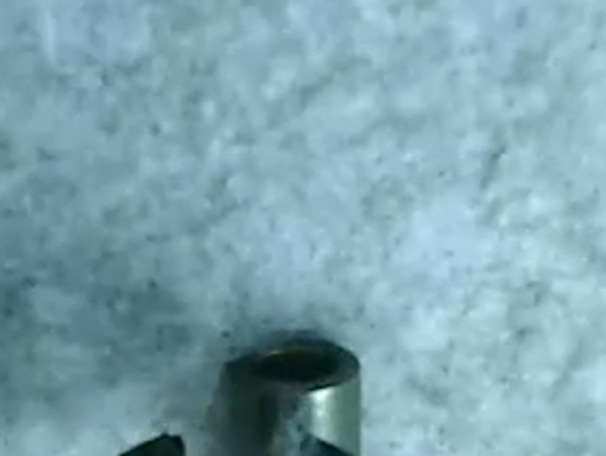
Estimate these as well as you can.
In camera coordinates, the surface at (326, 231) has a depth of 129mm.
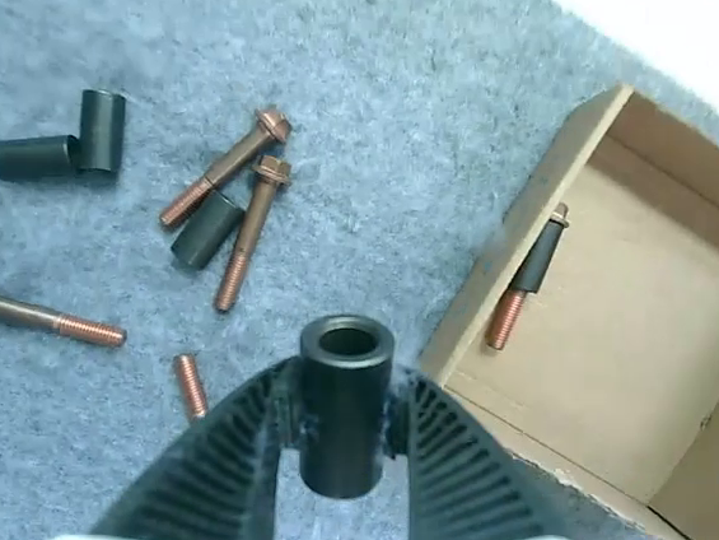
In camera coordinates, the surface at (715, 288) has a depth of 286mm.
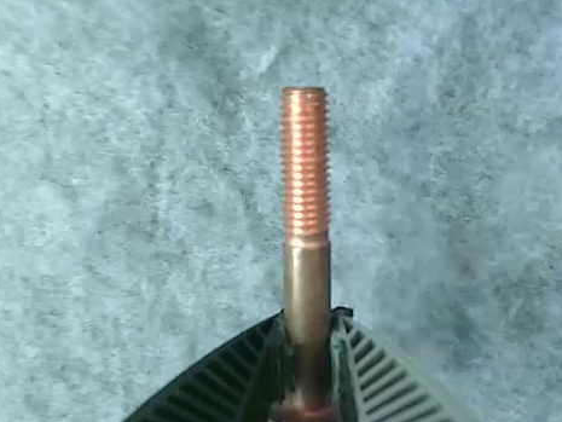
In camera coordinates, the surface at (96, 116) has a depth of 148mm.
